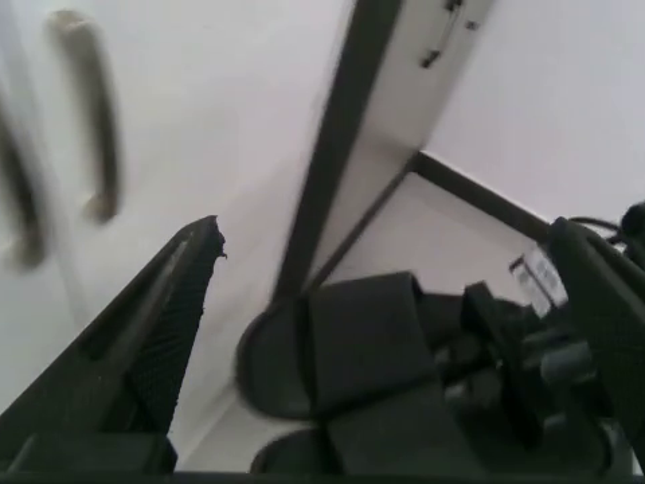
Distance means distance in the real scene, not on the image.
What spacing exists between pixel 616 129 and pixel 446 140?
45.7 cm

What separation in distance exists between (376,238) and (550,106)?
0.60 metres

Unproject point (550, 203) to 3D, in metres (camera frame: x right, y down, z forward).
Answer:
(0.703, -0.118, 1.299)

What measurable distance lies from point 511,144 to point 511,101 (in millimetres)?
127

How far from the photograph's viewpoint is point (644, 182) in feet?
3.79

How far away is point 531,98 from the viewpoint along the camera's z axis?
1.17m

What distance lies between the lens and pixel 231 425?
700 mm

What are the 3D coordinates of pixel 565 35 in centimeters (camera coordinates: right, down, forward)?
(60.9, -51.9, 105.5)

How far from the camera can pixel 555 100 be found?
1141 millimetres

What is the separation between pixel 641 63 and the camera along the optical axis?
1.02 m

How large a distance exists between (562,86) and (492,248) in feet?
1.59

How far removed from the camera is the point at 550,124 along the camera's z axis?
46.37 inches

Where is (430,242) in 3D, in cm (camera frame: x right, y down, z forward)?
(31.6, 0.3, 125.6)

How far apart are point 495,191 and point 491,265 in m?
0.26

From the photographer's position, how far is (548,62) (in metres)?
1.10

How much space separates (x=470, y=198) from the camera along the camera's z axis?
54.51 inches

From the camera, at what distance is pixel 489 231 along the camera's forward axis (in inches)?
52.89

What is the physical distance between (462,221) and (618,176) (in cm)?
44.8
